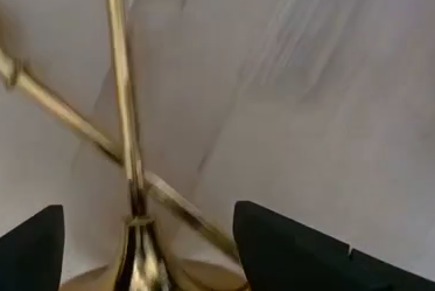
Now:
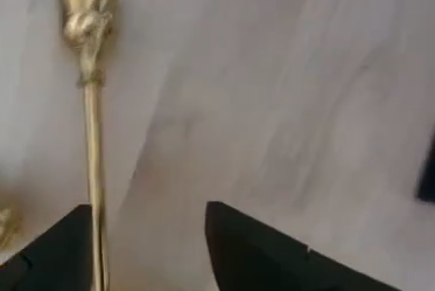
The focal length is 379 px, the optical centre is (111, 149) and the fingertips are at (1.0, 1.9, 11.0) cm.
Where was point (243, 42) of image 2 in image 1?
out of view
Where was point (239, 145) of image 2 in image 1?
[246, 22]
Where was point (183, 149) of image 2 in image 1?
[177, 24]
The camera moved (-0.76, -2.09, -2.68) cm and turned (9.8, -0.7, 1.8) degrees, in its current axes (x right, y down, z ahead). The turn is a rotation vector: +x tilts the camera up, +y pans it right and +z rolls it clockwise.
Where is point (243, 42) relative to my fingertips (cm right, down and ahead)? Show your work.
Match in image 1: out of view, so can't triangulate
Depth ≈ 16.2 cm
Right of the camera = (x - centre x) · depth / focal length = (243 - 111) · 16.2 / 379 = 5.6 cm
Down from the camera = (y - centre y) · depth / focal length = (42 - 149) · 16.2 / 379 = -4.6 cm
Offset = (right, down, depth) - fingertips = (5.6, -4.6, 16.2) - (1.0, 1.9, 11.0) = (4.6, -6.5, 5.2) cm
Between the fingers? no
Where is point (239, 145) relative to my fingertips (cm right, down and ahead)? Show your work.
Match in image 1: (246, 22)
Lens distortion: small
With the camera's turn undone = (246, 22) rotated by (-9.8, 0.7, -1.8) degrees = (243, 86)
Disparity in y = 86 - 145 = -59 px
Pixels from centre = 86 - 149 = -63 px
Depth = (focal length · move down - pixels from centre · move ahead) / disparity = (379 · (-2.09) - (-63) · (-2.68)) / (-59) = (-792.11 - 168.84) / (-59) = -960.95 / (-59) = 16.3 cm
Right of the camera = (x - centre x) · depth / focal length = (239 - 111) · 16.3 / 379 = 5.5 cm
Down from the camera = (y - centre y) · depth / focal length = (145 - 149) · 16.3 / 379 = -0.2 cm
Offset = (right, down, depth) - fingertips = (5.5, -0.2, 16.3) - (1.0, 1.9, 11.0) = (4.5, -2.1, 5.3) cm
Between the fingers? no
